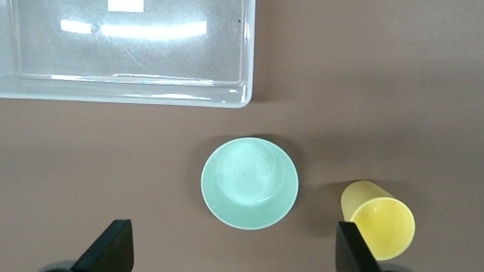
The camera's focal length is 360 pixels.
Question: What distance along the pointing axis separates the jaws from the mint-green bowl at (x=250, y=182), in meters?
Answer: Around 0.316 meters to go.

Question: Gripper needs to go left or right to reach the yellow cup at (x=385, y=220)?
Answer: From what I can see, right.

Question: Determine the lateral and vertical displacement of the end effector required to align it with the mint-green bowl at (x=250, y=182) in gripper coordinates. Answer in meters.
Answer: You'd move 0.001 meters right and 0.066 meters down.

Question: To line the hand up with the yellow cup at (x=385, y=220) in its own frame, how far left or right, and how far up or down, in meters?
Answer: It's 0.173 meters right and 0.106 meters down in the gripper's frame.

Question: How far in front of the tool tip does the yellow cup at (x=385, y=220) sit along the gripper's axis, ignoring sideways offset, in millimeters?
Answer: Roughly 283 millimeters.

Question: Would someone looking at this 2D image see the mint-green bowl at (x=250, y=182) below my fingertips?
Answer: No.

